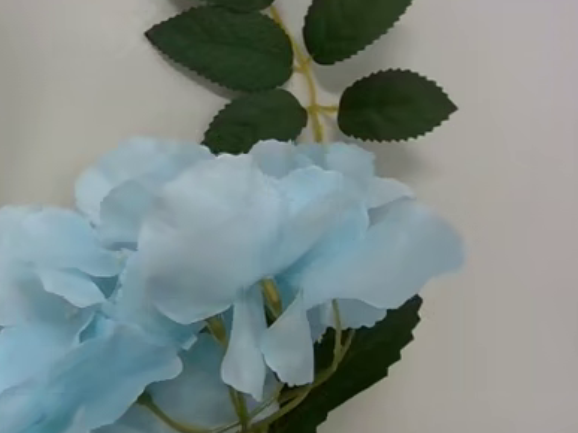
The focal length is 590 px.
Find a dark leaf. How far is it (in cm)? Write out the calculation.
Pixel: (220, 47)
Endpoints: (146, 36), (292, 58)
Size in the image = √((292 - 146)² + (58 - 36)²) = 148 px
Physical size ≈ 6.0 cm
Distance from the camera = focal length × physical size / size in the image = 590 × 6.0 / 148 = 23.9 cm
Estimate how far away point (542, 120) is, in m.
0.27
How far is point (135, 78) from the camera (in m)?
0.23
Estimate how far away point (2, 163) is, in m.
0.22
